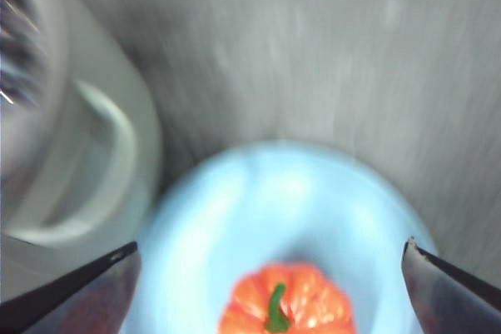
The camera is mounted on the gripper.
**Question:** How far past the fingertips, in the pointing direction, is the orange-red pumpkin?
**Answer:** 4.0cm

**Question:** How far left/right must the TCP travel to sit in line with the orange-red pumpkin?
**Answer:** Right by 0.7cm

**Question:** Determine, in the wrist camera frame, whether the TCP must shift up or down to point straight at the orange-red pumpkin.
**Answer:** Down

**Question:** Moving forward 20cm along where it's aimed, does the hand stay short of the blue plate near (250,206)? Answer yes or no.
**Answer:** No

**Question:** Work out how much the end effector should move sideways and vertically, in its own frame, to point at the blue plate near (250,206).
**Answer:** Left by 1.6cm / down by 4.5cm

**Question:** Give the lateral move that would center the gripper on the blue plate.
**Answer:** Left by 1.6cm

